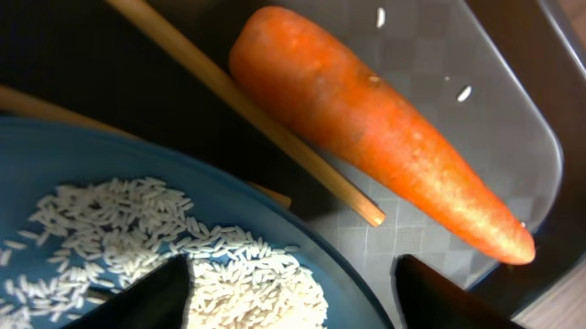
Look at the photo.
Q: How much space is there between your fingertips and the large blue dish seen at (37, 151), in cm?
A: 9.1 centimetres
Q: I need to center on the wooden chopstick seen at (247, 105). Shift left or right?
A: Left
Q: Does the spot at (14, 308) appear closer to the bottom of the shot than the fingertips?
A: Yes
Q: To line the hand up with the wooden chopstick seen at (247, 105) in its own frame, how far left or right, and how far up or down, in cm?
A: 1.5 centimetres left and 4.6 centimetres up
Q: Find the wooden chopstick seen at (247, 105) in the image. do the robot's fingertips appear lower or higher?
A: Lower
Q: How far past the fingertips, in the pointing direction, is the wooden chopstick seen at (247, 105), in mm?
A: 29 millimetres
